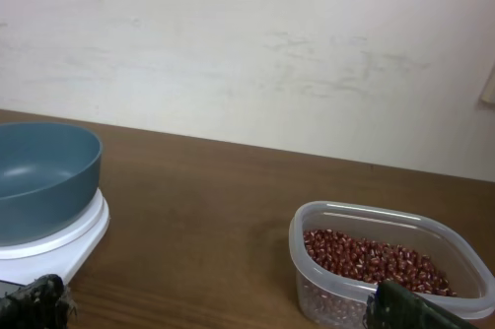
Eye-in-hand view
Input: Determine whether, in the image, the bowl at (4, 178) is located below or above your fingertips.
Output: In the image, the bowl at (4, 178) is above the fingertips.
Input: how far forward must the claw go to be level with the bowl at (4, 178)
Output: 26.2 centimetres ahead.
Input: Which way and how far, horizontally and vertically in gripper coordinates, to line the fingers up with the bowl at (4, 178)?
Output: Move 25.6 centimetres left and 8.5 centimetres down.
